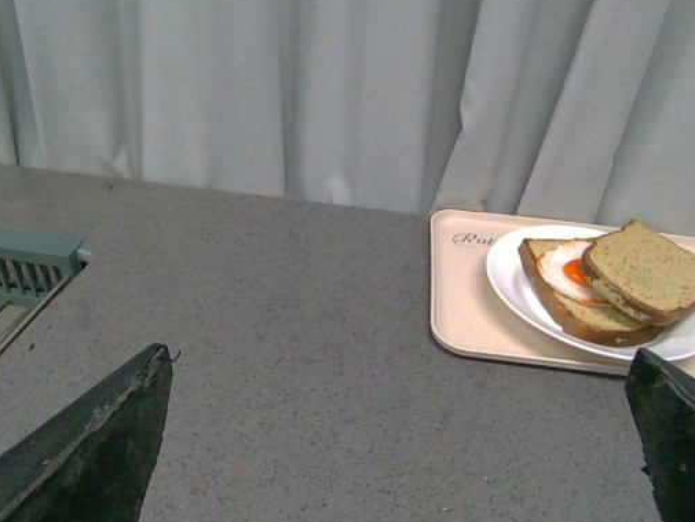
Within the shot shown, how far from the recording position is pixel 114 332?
50.3 centimetres

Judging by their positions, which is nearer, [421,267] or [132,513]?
[132,513]

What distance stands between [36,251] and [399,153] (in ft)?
1.41

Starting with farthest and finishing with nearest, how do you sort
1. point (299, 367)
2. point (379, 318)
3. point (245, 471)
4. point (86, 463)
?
point (379, 318) → point (299, 367) → point (245, 471) → point (86, 463)

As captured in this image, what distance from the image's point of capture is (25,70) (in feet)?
2.33

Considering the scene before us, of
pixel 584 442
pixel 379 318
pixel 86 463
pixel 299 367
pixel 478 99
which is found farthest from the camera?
pixel 478 99

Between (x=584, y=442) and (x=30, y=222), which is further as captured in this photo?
(x=30, y=222)

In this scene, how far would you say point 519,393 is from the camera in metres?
0.47

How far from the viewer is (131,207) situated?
703 millimetres

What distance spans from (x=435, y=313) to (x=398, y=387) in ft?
0.36

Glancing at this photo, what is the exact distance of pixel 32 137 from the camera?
76.3cm

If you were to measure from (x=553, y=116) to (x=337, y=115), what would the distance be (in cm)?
25.0

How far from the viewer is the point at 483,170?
671 millimetres

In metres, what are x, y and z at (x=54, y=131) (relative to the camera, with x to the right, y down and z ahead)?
(-0.395, -0.174, 0.732)

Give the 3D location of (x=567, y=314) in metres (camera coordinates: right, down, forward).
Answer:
(0.209, 0.051, 0.520)

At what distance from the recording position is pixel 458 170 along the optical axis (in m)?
0.67

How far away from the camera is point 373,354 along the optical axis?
49.7 centimetres

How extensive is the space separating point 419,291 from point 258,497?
0.932ft

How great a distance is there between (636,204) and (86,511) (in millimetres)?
724

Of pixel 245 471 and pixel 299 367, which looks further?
pixel 299 367

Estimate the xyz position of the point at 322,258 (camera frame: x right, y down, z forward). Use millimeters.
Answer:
(-28, -3, 626)

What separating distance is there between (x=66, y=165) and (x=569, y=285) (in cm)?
66.9

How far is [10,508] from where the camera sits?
6.1cm
